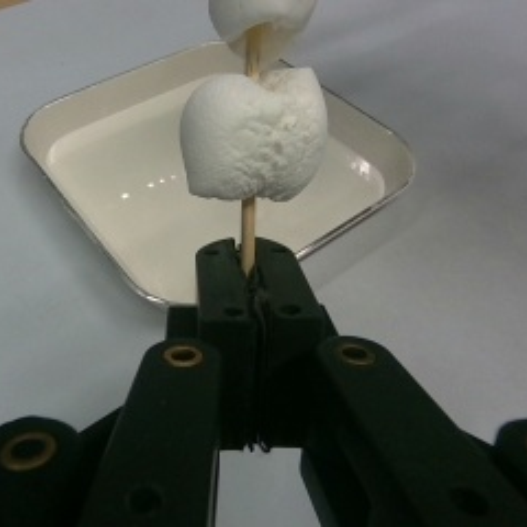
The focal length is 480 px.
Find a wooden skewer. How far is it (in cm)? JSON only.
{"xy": [255, 34], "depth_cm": 11.6}
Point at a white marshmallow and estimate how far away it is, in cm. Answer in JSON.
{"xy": [255, 124], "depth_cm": 9.9}
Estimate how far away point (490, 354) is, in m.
0.182
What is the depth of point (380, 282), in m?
0.202
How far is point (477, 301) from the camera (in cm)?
19.6
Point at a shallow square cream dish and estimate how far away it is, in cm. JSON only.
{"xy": [99, 137], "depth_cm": 25.8}
